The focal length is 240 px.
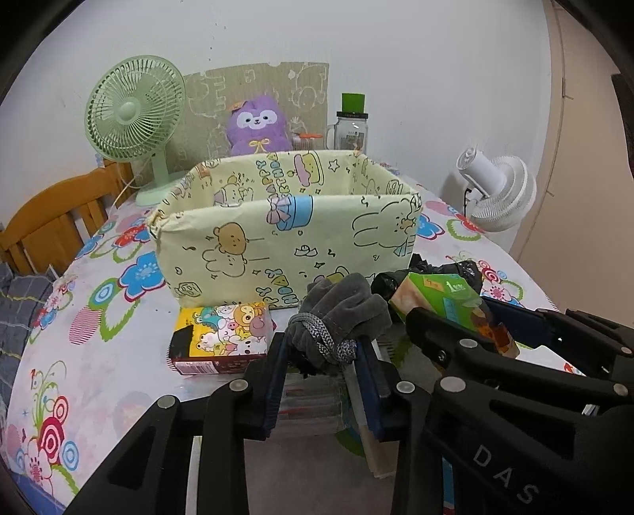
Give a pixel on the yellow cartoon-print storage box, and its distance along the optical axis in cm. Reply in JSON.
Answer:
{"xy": [285, 242], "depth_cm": 15.7}

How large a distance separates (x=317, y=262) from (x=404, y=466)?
0.14 metres

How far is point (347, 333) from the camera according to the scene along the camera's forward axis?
0.389ft

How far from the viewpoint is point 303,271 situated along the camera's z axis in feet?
0.58

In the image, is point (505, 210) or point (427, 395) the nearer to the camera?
point (427, 395)

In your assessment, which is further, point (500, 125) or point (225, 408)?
point (500, 125)

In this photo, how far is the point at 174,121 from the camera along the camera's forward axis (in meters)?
0.33

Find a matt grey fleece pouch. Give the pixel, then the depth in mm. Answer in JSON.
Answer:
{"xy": [343, 313], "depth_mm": 120}

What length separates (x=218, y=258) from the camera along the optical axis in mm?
154

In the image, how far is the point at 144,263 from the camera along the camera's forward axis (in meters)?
0.26

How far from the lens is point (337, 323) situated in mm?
119

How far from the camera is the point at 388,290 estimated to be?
165 mm

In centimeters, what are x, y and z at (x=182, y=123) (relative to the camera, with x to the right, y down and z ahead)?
(-35.4, -39.8, 46.3)

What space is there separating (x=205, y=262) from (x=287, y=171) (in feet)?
0.54

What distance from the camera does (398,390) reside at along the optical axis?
74 millimetres

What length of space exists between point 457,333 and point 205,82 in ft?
2.27

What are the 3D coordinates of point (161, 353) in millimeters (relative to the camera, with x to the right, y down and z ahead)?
(-132, 64, 165)

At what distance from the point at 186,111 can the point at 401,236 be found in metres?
0.62

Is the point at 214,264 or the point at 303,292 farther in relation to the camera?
the point at 303,292
